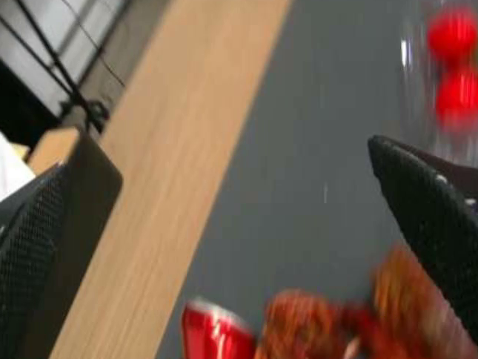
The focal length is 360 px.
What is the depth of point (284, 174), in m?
0.32
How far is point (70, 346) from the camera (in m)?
0.39
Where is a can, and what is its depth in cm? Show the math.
Position in the image: (213, 348)
Edges: (183, 346), (257, 344)
Span in pixels = sqrt((257 - 183)^2 + (346 - 344)^2) = 74 px
Real span ≈ 5.0 cm
Depth = focal length * real span / span in pixels = 360 * 5.0 / 74 = 24.3 cm
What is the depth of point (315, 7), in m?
0.40
